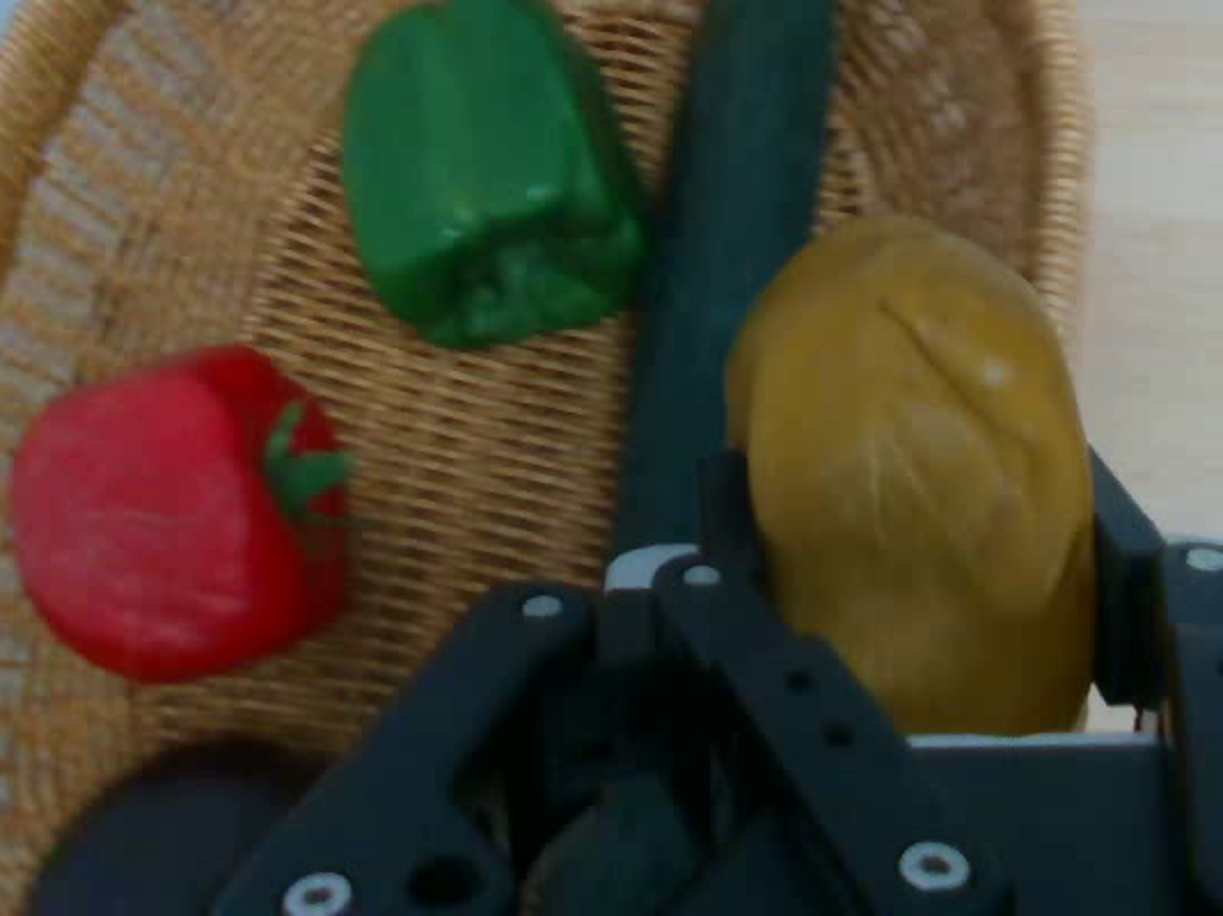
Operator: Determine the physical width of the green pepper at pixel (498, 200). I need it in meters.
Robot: 0.070
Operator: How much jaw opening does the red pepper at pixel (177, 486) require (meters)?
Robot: 0.076
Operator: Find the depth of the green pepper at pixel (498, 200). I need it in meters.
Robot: 0.312
